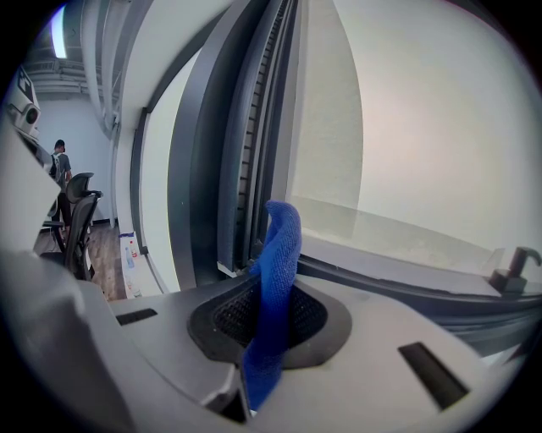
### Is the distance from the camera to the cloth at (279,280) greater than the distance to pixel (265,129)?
nope

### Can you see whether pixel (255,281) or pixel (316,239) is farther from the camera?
pixel (316,239)

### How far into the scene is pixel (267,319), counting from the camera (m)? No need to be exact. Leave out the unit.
0.08

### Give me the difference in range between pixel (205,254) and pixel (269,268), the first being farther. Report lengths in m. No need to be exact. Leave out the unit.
0.05

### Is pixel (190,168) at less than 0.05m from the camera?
nope

